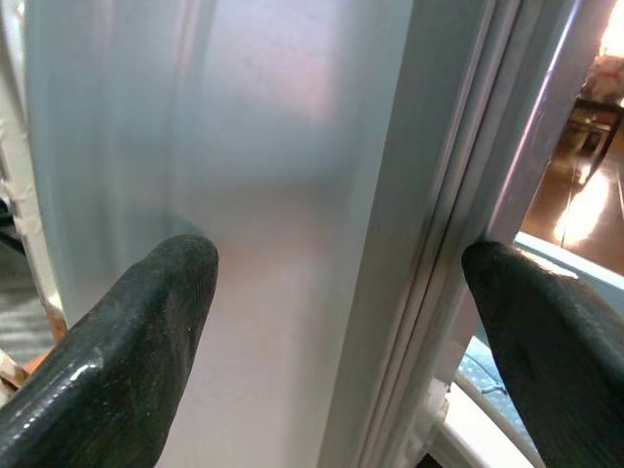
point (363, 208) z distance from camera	0.11m.
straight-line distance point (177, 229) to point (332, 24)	0.07m.
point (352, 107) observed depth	0.10m.
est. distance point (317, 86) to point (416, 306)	0.06m.
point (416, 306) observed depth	0.11m.
